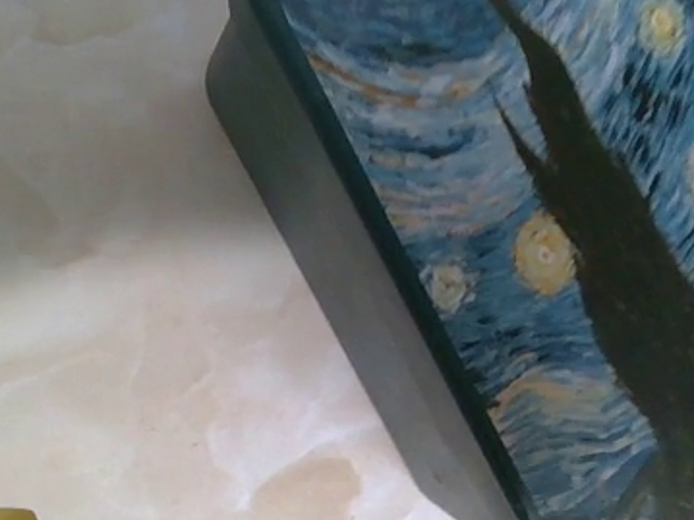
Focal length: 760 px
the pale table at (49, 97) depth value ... 0.161 metres
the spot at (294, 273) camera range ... 0.175 metres
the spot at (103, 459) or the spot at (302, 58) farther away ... the spot at (103, 459)
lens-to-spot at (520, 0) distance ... 0.107 metres
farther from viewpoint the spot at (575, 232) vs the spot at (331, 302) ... the spot at (331, 302)
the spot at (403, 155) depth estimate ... 0.102 metres
